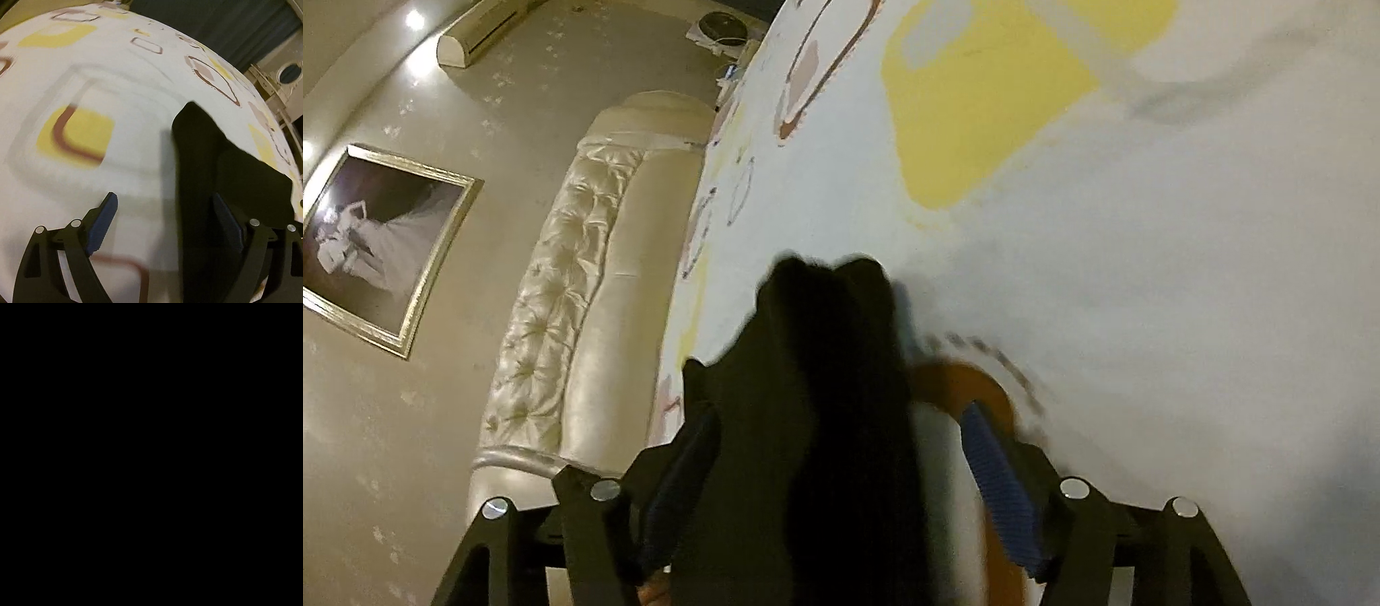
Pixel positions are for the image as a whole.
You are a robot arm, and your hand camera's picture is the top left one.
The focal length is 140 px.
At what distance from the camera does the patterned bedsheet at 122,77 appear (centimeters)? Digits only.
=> 22.5
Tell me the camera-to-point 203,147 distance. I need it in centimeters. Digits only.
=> 16.4
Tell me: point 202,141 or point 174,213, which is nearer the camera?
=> point 174,213
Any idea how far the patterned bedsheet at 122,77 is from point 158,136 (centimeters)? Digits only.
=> 13.3
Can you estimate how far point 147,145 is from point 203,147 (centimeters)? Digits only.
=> 6.9
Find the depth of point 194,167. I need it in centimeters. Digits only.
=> 15.2
